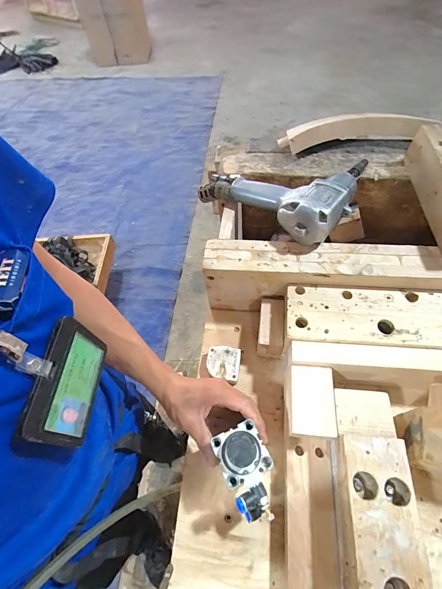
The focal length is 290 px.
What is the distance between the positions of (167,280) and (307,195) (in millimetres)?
1349

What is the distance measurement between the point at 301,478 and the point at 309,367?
0.13 meters

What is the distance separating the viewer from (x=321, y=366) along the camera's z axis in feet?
1.19

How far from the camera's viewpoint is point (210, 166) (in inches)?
93.49

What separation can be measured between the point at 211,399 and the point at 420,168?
465mm

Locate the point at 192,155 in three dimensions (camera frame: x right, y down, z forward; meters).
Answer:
(-0.235, -1.145, 2.425)

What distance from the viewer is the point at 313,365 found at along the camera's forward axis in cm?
36.4

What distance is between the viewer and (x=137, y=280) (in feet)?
5.42

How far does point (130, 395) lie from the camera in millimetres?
445

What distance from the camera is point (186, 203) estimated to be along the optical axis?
6.955 ft

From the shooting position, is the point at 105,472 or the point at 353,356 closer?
the point at 105,472

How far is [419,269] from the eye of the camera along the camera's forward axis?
1.256 ft

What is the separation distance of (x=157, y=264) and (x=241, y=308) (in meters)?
1.33

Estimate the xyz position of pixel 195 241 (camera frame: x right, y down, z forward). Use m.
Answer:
(-0.160, -0.338, 1.845)

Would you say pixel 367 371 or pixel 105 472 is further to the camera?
pixel 367 371

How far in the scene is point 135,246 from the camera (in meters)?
1.89

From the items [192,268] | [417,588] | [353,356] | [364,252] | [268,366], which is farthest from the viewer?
[192,268]

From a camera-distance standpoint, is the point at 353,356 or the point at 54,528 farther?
the point at 353,356

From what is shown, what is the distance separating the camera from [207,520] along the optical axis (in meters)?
0.34

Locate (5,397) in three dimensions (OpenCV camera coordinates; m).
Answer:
(-0.155, 0.074, 0.212)

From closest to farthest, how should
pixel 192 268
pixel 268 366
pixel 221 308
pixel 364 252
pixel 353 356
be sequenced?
pixel 353 356
pixel 364 252
pixel 268 366
pixel 221 308
pixel 192 268

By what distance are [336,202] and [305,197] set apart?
1.62 inches

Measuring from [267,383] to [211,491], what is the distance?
156 mm
